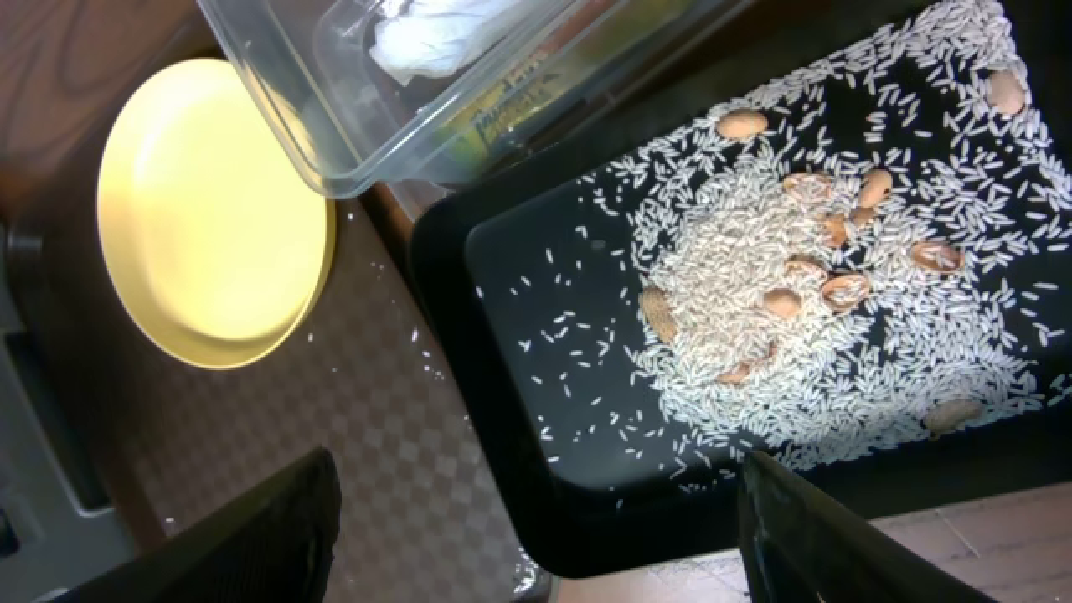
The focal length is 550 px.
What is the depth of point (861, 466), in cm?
23.6
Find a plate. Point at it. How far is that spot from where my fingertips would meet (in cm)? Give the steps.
Where the fingertips would meet: at (530, 498), depth ≈ 9.5 cm
Plate: at (213, 220), depth ≈ 34.6 cm
Forward = object depth − fingertip depth = 34.6 − 9.5 = 25.1 cm
Right of the fingertips ≈ -20.3 cm
Down from the fingertips ≈ -8.5 cm
Total distance = √(forward² + right² + down²) = √(25.1² + (-20.3)² + (-8.5)²) = 33.4 cm
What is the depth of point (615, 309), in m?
0.268
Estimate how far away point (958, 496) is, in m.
0.206
